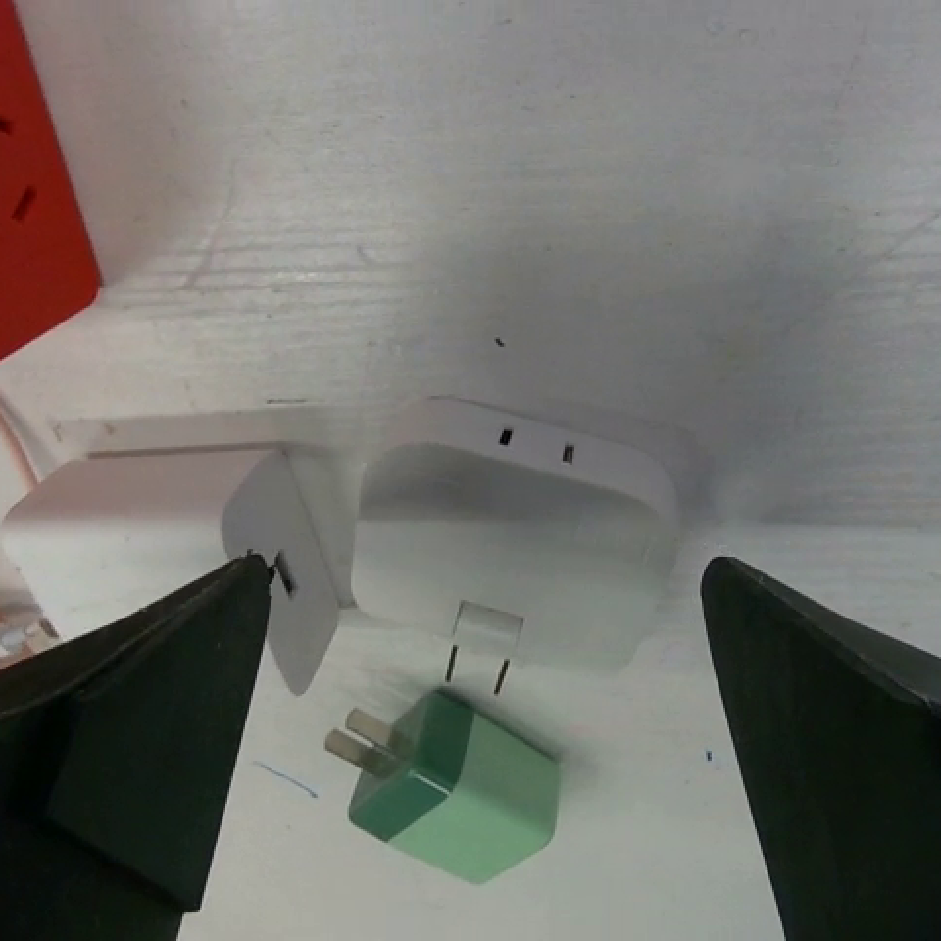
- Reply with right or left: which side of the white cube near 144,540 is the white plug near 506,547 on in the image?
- right
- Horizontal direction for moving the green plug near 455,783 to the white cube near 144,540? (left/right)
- left
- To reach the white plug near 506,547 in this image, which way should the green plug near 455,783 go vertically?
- up
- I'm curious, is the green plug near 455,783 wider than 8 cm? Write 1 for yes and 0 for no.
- 0
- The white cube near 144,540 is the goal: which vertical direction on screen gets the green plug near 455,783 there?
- up
